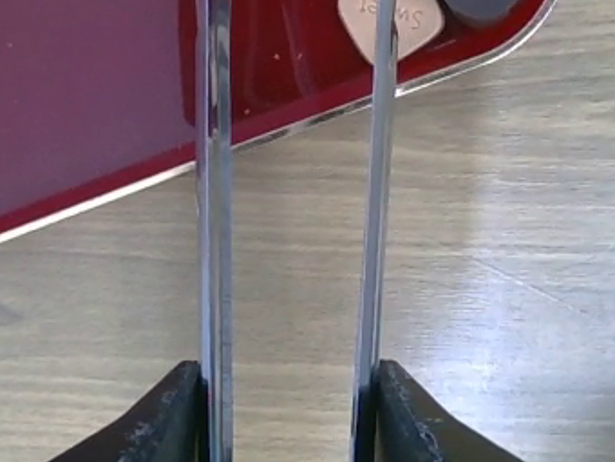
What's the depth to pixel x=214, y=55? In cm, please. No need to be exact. 22 cm
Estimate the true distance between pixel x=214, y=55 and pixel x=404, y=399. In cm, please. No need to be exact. 14 cm
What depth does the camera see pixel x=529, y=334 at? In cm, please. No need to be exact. 23 cm
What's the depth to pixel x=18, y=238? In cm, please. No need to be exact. 25 cm
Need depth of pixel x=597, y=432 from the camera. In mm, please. 229 mm
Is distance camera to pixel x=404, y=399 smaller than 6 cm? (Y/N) N
